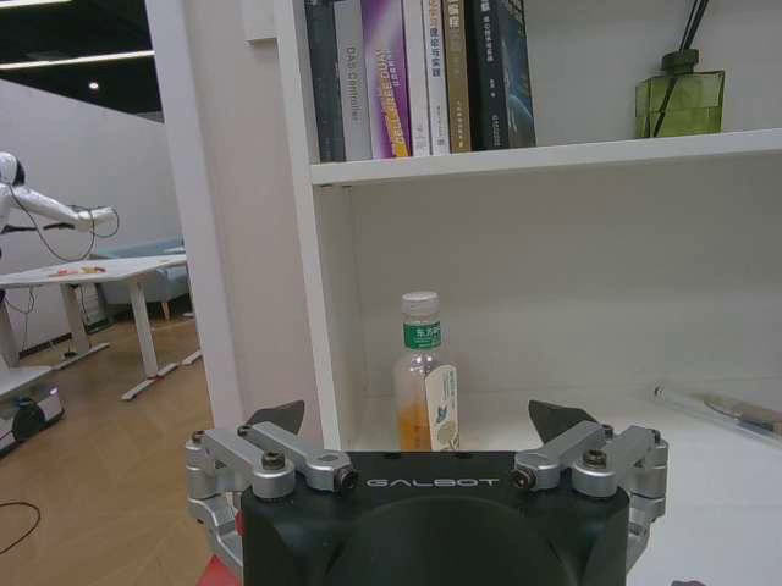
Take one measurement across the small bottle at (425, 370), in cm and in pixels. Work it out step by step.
True size ≈ 6.8 cm
Endpoints: (393, 372), (454, 370)
Apparent size = √((454 − 393)² + (372 − 370)²) = 61 px
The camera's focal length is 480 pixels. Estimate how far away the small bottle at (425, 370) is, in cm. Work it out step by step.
Distance = focal length × true size ÷ apparent size = 480 × 6.8 ÷ 61 = 53.5 cm
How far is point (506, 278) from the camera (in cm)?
71.1
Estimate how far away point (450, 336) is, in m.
0.734
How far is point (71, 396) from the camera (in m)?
2.939
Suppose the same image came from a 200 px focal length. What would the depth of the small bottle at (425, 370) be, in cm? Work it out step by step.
Distance = focal length × true size ÷ apparent size = 200 × 6.8 ÷ 61 = 22.3 cm
